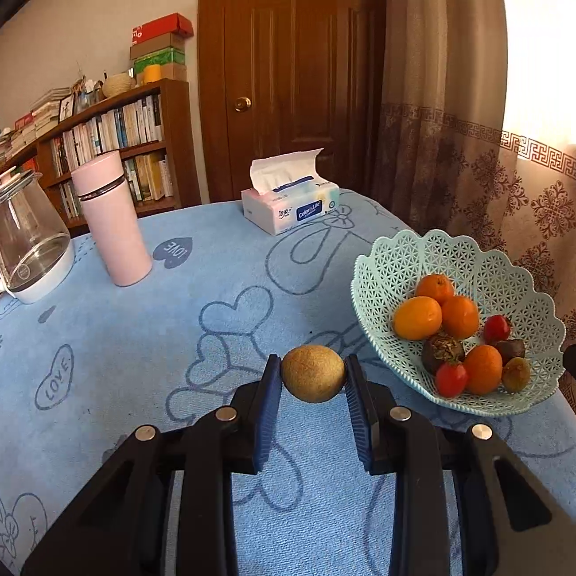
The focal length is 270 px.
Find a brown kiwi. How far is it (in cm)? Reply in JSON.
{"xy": [312, 373], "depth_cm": 10.7}
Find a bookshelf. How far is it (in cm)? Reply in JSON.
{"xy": [107, 129], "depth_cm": 78.1}
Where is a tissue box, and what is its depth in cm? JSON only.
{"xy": [291, 208], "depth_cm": 36.6}
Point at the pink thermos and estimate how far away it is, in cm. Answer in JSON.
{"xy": [110, 217], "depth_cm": 23.5}
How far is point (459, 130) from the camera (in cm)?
66.1
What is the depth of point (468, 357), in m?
0.184
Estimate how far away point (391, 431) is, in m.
0.073
